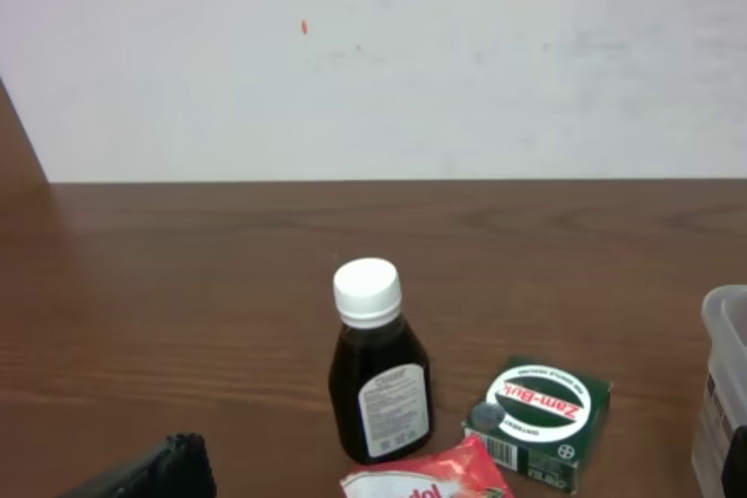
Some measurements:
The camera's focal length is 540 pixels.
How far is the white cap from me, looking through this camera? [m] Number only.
0.248
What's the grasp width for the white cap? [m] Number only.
0.029
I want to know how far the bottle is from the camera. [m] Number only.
0.258
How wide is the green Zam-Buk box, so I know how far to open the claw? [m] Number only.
0.062
